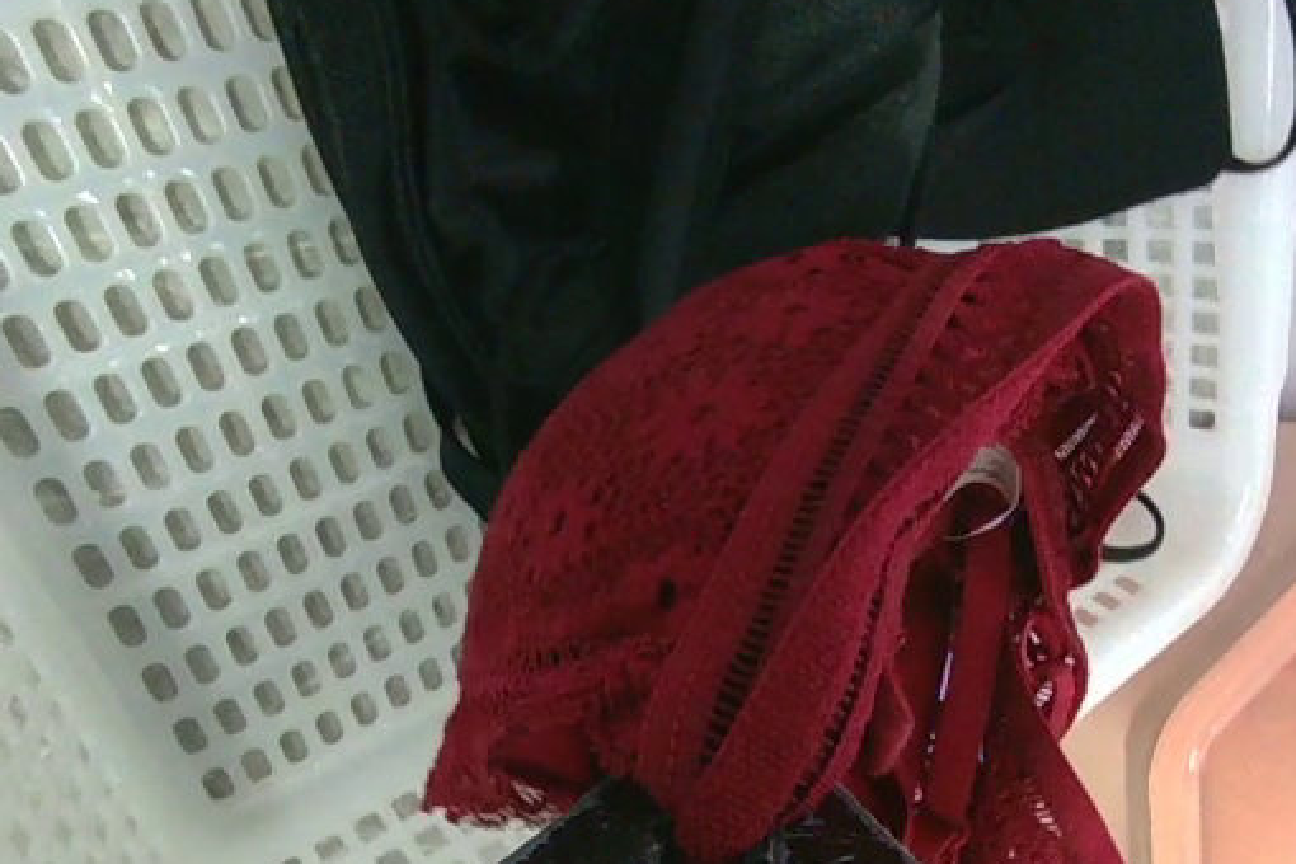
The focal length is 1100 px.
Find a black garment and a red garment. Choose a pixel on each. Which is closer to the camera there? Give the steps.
Black garment: at (608, 128), depth ≈ 23.1 cm
Red garment: at (735, 598), depth ≈ 10.0 cm
Comparison: 10.0 < 23.1
Closer: red garment
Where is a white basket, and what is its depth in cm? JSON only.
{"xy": [100, 540], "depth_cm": 23.2}
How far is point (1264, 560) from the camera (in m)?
0.399
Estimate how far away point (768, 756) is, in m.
0.094
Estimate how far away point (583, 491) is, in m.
0.124
